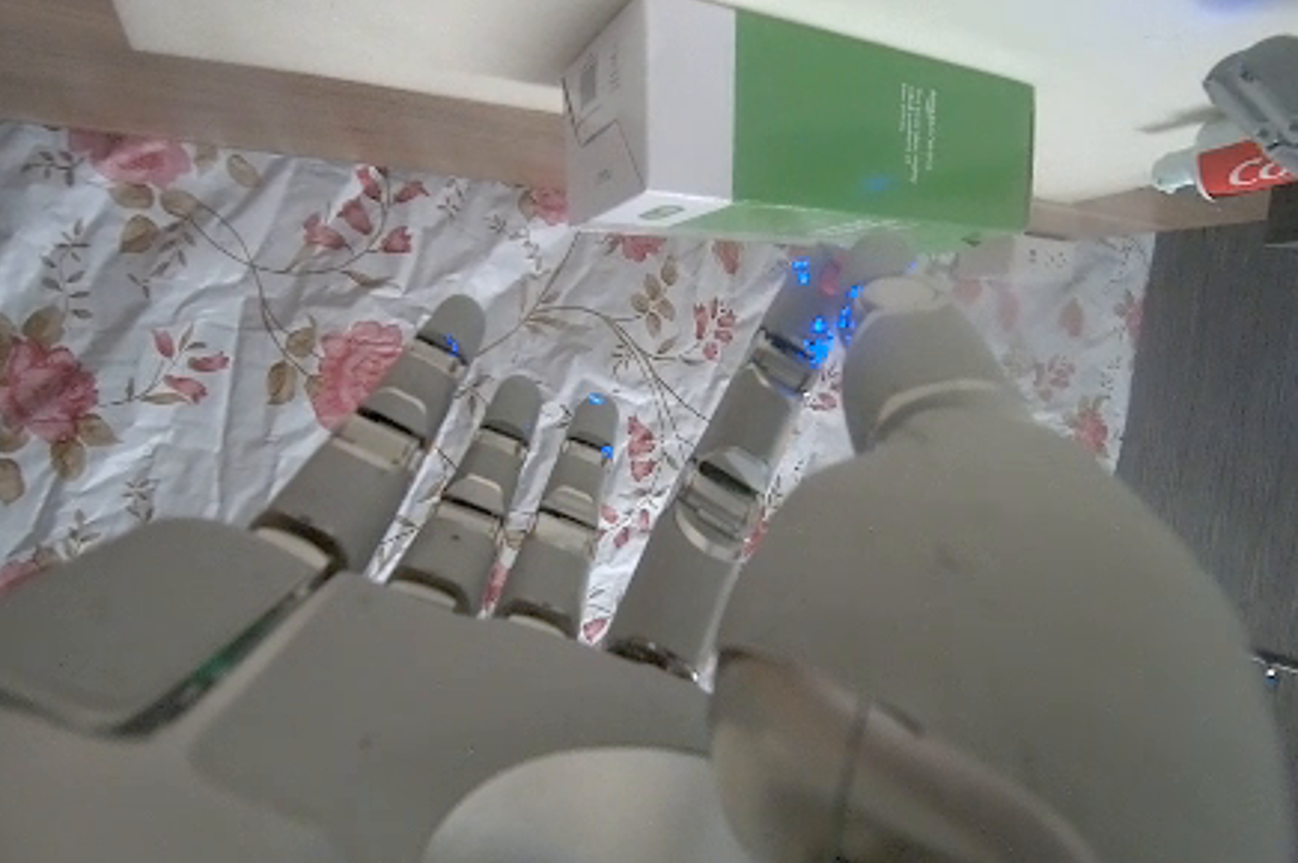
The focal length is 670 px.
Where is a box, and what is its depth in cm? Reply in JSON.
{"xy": [814, 126], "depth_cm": 24.8}
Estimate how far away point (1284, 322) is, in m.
1.75
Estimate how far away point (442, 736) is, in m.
0.06
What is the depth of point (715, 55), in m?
0.23
